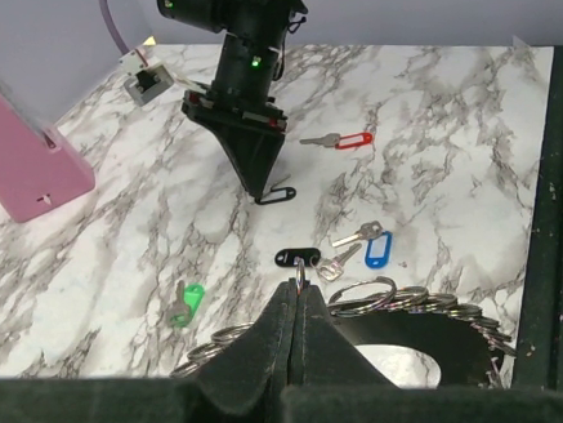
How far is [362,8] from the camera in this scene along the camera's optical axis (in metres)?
0.798

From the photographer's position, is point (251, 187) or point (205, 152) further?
point (205, 152)

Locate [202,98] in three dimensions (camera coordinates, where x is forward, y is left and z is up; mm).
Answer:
(503, 75, 109)

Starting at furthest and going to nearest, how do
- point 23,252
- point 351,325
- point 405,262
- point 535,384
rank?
point 23,252
point 405,262
point 351,325
point 535,384

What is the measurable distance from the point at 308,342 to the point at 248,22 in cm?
44.0

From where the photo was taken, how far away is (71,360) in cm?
48.3

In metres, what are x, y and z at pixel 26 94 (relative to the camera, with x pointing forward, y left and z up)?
(0.795, 0.382, 0.175)

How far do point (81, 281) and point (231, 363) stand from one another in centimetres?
51.4

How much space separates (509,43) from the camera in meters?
0.744

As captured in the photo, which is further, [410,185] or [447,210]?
[410,185]

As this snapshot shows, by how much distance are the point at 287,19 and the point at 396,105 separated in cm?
21.6

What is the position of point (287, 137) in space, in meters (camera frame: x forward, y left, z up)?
(0.659, -0.009, 0.095)

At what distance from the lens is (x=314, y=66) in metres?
0.777

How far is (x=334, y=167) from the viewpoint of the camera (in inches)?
23.40

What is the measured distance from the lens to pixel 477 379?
14.65 inches

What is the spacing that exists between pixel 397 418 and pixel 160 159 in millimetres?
686

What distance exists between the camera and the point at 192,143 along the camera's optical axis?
2.295 ft

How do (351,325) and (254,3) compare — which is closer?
(351,325)

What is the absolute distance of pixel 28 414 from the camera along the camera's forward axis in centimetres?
3.3

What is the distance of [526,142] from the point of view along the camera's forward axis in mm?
549

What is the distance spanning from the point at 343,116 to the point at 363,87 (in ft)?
0.236

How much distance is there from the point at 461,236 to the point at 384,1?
459 mm

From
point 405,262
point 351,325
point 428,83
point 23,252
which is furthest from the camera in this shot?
point 428,83
